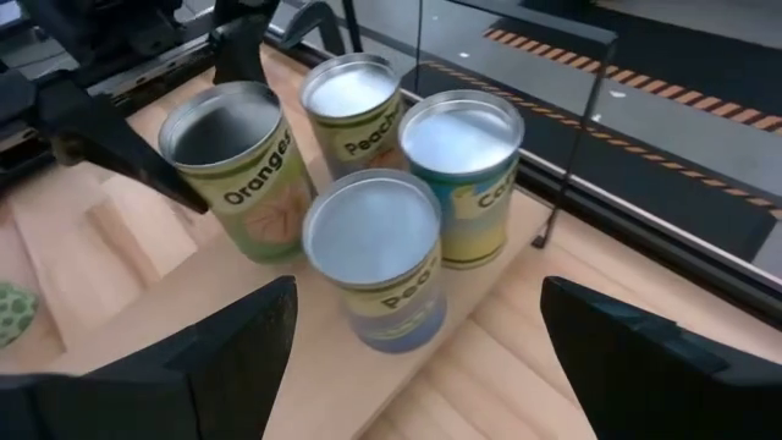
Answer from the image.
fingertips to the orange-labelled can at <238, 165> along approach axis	10.7 centimetres.
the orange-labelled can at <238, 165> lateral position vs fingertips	8.7 centimetres left.
